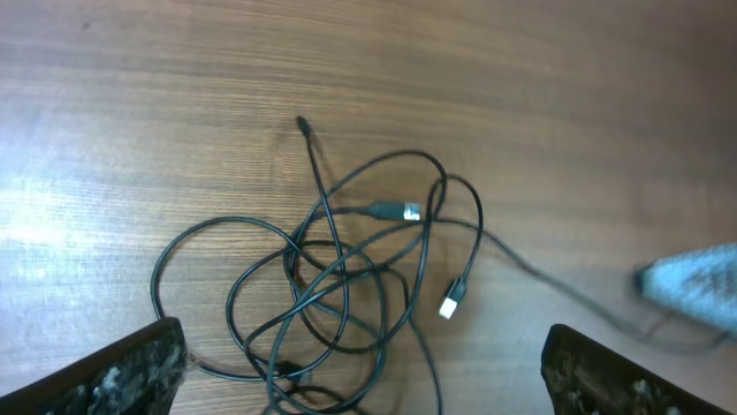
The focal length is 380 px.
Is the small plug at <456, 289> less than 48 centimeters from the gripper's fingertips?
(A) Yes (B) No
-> A
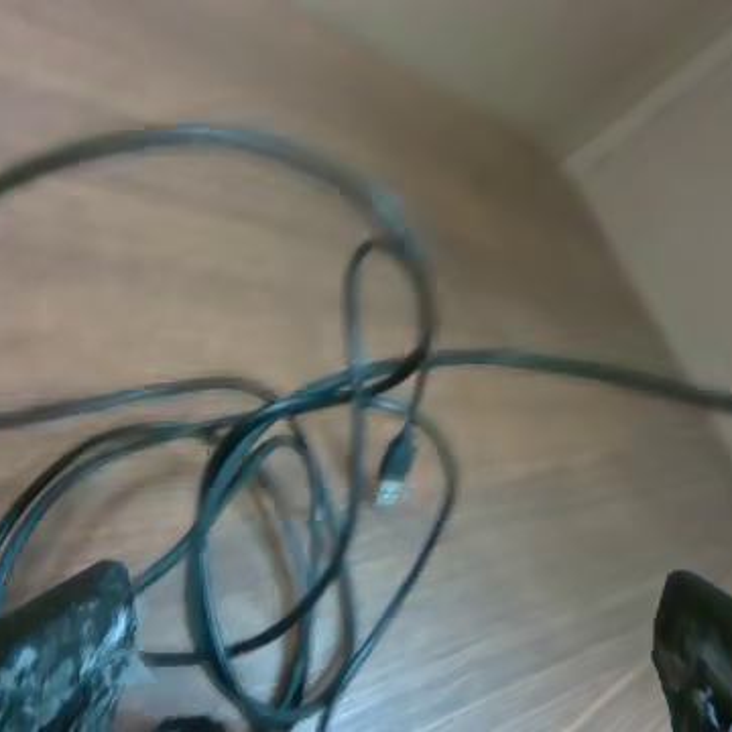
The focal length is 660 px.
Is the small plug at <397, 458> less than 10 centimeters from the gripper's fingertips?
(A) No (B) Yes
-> A
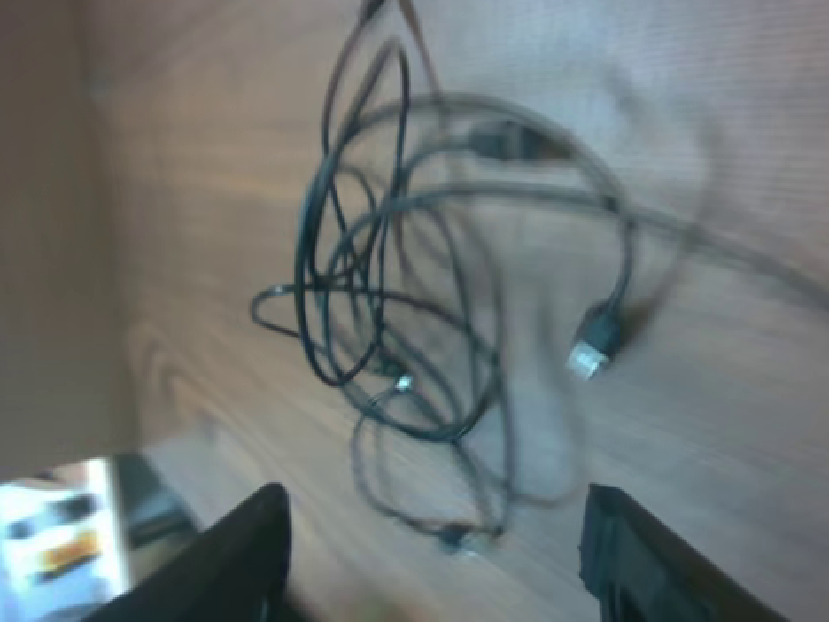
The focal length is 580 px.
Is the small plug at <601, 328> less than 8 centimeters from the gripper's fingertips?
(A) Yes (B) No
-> B
